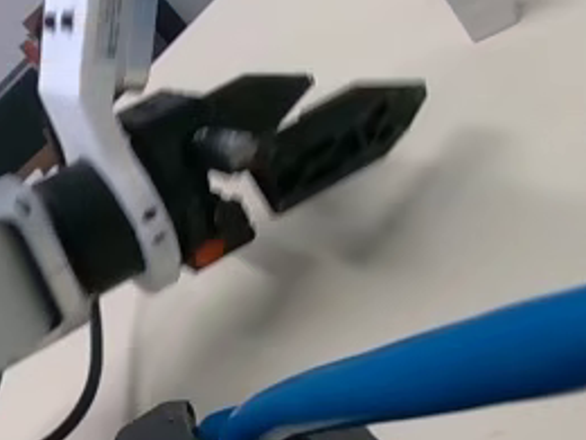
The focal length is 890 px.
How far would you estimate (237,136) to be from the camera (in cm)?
32.0

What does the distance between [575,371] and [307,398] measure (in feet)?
0.073

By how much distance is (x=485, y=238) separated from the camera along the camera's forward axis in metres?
0.302

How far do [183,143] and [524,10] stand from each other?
157mm

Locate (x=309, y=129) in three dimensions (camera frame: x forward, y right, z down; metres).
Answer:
(0.331, 0.005, -0.031)

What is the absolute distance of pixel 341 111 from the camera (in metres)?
0.337

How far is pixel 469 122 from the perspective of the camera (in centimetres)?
35.6

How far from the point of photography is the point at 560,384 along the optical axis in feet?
0.196

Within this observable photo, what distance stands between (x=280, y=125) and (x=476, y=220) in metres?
0.084

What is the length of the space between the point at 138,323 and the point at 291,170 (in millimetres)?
120

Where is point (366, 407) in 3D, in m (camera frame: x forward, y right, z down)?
(0.067, 0.005, 0.014)

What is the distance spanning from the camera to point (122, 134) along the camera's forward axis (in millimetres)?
291

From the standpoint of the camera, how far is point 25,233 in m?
0.281

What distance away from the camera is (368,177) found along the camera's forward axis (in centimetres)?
37.3

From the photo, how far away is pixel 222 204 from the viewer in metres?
0.324

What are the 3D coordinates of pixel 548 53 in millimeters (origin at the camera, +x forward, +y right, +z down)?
(353, 91, -59)

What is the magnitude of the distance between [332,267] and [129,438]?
0.873ft
